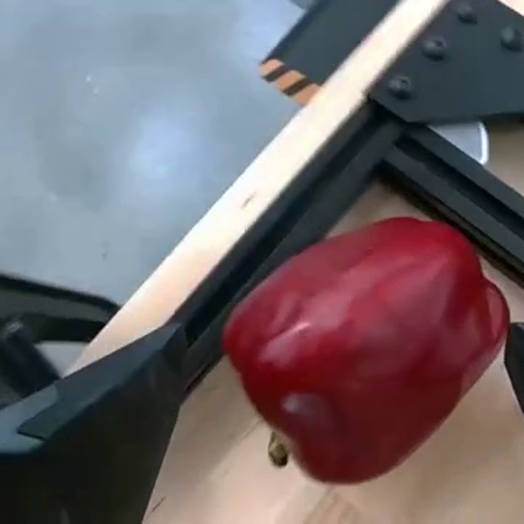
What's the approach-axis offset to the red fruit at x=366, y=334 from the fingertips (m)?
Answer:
0.010 meters in the pointing direction.
